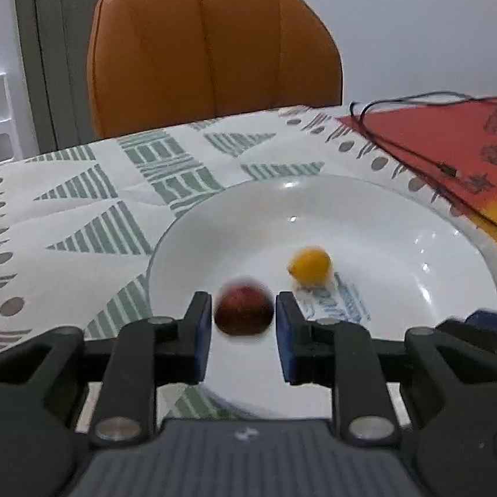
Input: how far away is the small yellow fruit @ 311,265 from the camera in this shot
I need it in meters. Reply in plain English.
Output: Relative to the camera, the small yellow fruit @ 311,265 sits at a depth of 0.268 m.
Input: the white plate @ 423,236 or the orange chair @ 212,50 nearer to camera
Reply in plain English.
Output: When the white plate @ 423,236 and the orange chair @ 212,50 are compared by distance to the camera, the closer is the white plate.
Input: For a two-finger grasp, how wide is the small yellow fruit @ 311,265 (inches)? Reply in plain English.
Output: To fit around the small yellow fruit @ 311,265, the fingers should spread 1.0 in.
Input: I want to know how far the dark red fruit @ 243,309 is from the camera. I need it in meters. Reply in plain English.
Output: Seen from the camera, the dark red fruit @ 243,309 lies at a depth of 0.144 m.
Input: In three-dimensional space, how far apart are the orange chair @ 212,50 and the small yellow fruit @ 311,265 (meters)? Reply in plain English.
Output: The distance from the orange chair @ 212,50 to the small yellow fruit @ 311,265 is 0.572 m.
